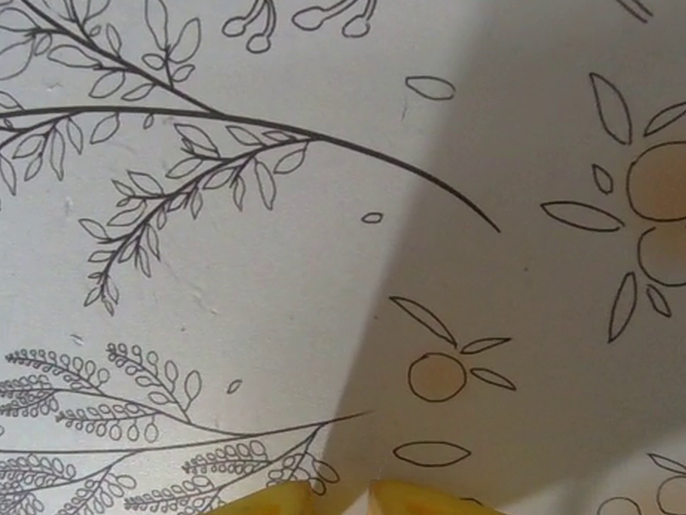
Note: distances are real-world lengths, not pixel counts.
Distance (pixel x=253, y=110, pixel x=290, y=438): 5 centimetres
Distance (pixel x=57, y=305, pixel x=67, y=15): 4 centimetres
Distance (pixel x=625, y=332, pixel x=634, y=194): 2 centimetres
